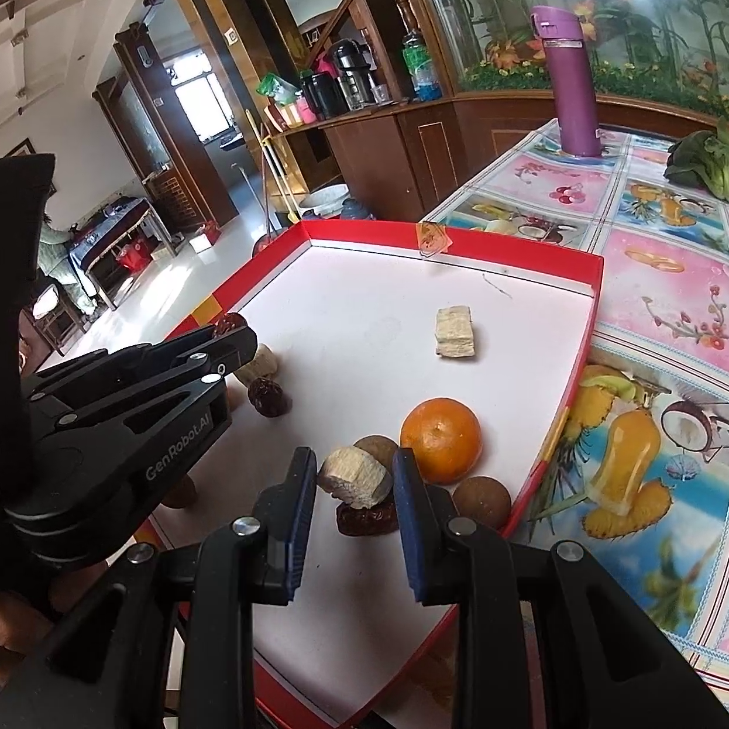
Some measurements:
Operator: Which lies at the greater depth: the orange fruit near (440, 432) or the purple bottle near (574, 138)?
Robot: the purple bottle
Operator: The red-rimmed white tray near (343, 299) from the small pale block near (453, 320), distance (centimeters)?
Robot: about 10.2 centimeters
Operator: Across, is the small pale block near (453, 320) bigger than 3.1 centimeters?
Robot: no
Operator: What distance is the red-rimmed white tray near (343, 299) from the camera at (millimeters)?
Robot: about 253 millimeters
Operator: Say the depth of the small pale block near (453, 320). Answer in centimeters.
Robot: about 17.1 centimeters
